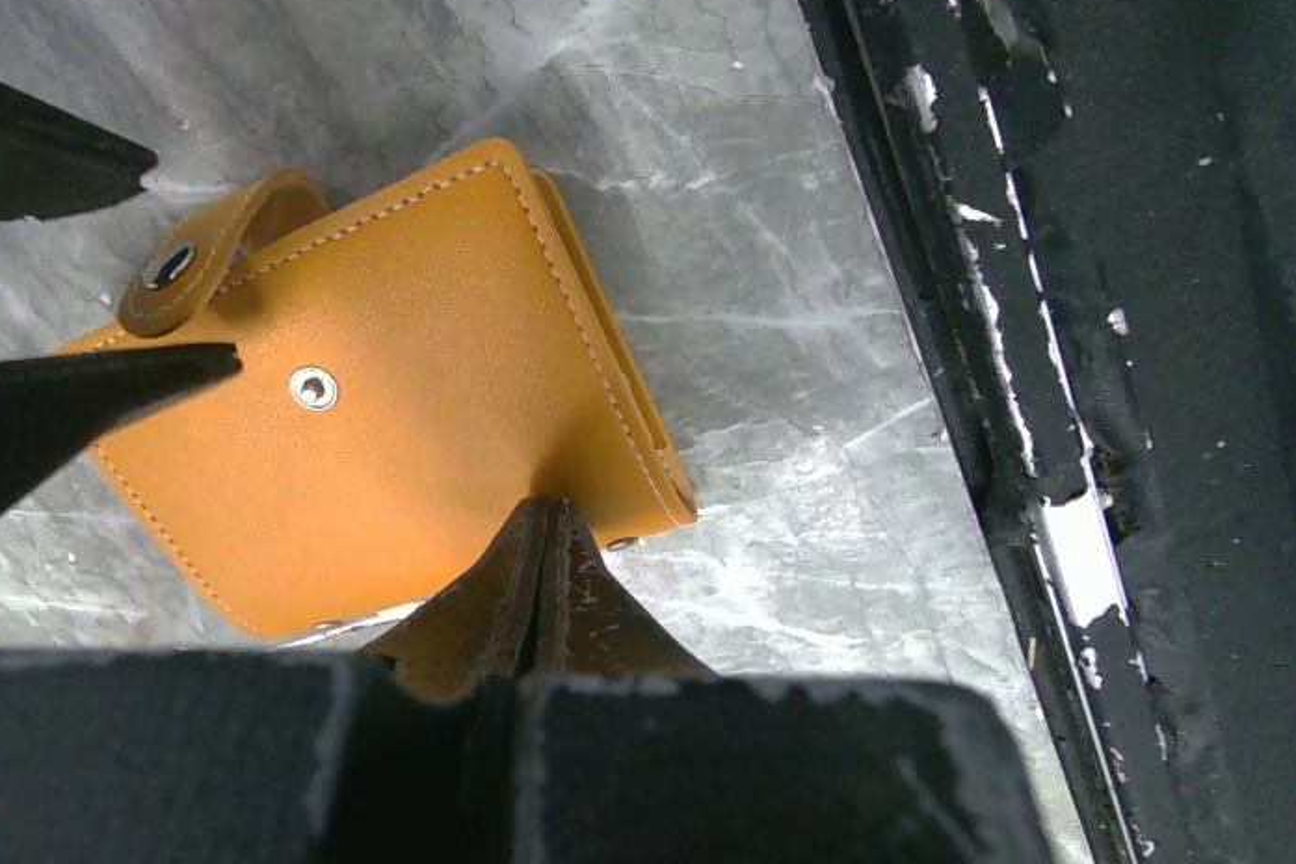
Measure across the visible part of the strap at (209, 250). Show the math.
Physical size ≈ 4.0 cm
Opposite edges: (119, 320), (306, 176)
Size in pixels = √((306 − 119)² + (320 − 176)²) = 236 px
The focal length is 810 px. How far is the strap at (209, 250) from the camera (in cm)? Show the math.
Depth = focal length × physical size ÷ size in pixels = 810 × 4.0 ÷ 236 = 13.7 cm
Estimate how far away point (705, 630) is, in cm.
17.7
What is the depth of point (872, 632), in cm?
17.0
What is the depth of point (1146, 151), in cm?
12.3
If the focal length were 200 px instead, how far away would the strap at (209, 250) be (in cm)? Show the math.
Depth = focal length × physical size ÷ size in pixels = 200 × 4.0 ÷ 236 = 3.4 cm
